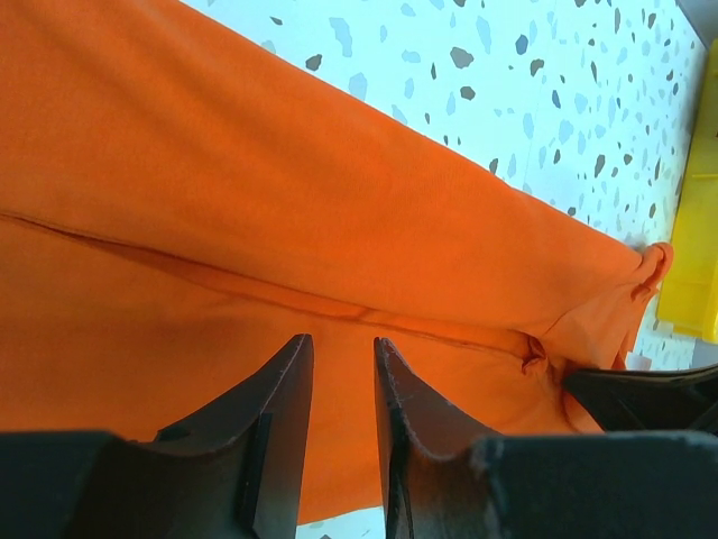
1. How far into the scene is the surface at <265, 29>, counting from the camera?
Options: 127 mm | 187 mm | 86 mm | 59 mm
187 mm
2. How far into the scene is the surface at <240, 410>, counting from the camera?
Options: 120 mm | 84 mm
84 mm
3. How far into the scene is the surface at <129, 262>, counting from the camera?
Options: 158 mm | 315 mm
158 mm
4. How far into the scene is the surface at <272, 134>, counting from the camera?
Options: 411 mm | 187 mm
187 mm
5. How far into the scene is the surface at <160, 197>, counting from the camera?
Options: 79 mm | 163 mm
163 mm
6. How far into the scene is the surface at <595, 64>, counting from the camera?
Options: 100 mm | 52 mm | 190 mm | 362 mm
362 mm
